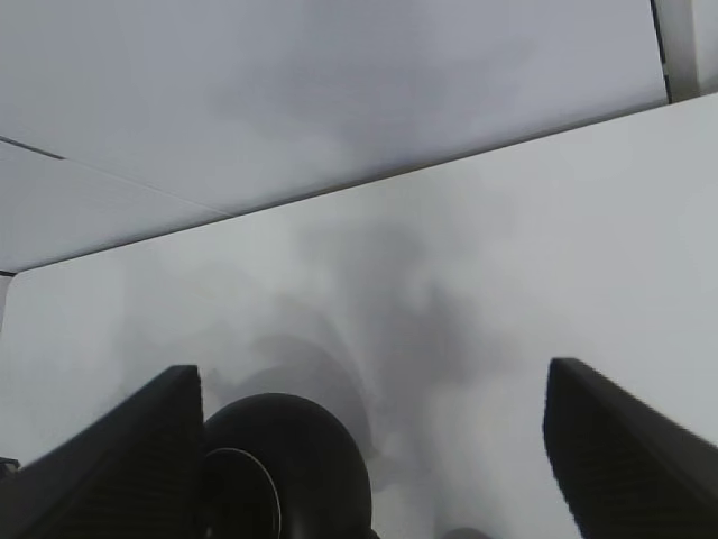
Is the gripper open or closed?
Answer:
It looks open.
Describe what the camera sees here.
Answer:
A plain white or pale grey surface fills most of the view, with a panel of similar colour behind it and a dark seam between them. At the bottom left is a rounded, shiny black object with a thin pale ring on it, partly cut off by the edge. Blurry dark shapes sit at the lower left and lower right, and soft shadows fall across the surface.
Give me the depth of the point at column 285, row 466. (in centimeters)
Answer:
27.0 cm.
Give me the range from the camera to the point at column 290, row 257. (in centimeters)
Answer:
49.7 cm.
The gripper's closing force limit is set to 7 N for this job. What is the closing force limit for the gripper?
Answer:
7 N
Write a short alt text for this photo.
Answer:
A wrist camera view of a pale surface with a rounded black object at the bottom left.
